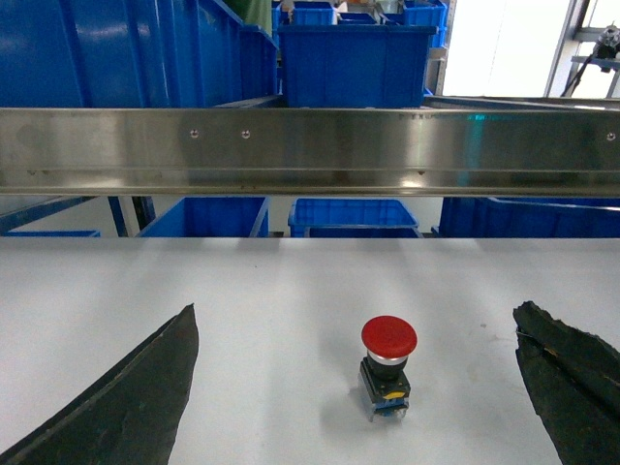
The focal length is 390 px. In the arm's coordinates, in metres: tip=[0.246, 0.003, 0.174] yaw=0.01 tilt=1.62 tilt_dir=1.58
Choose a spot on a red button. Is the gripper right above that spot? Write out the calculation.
Red button: pixel (387, 363)
Spot straight below the gripper: below the image
Offset right in the image ≈ 0.040 m
Offset up in the image ≈ 0.117 m
Image right, in the arm's axes = (cos(yaw), sin(yaw)) = (cos(0.01), sin(0.01)) = (1.000, 0.010)
Image up, in the arm's axes = (-sin(yaw), cos(yaw)) = (-0.010, 1.000)
Move = offset right · image right + offset up · image up = 0.040 · (1.000, 0.010) + 0.117 · (-0.010, 1.000) = (0.039, 0.117) m
New position = tip + move = (0.246, 0.003) + (0.039, 0.117) = (0.285, 0.120) m
Length of the move = √(0.039² + 0.117²) = 0.123 m
Lined up (within 0.02 m)? 0.123 ≥ 0.02, so no
